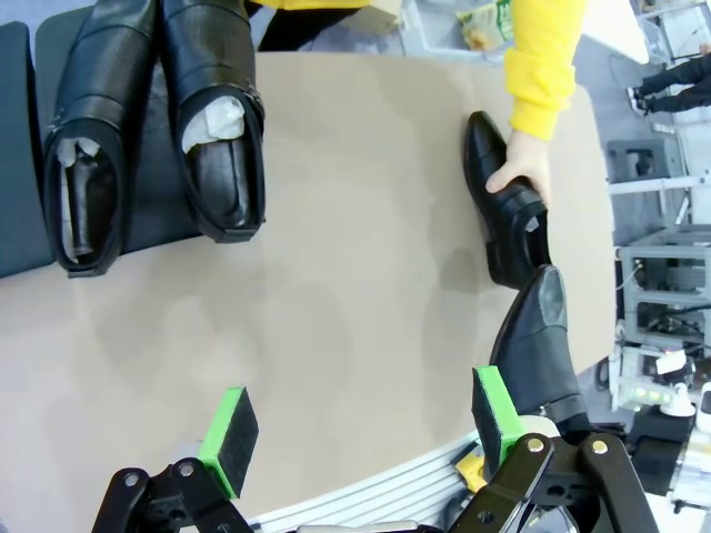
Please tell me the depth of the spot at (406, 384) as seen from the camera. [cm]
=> 55.9 centimeters.
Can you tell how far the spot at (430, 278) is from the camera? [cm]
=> Estimated at 56.6 centimeters.
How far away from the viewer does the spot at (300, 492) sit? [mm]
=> Roughly 500 millimeters.
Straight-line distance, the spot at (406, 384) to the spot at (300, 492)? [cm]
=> Somewhere around 21.5 centimeters.
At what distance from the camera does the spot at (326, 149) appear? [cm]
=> I'd say 49.1 centimeters.
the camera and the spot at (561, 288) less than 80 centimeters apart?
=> Yep
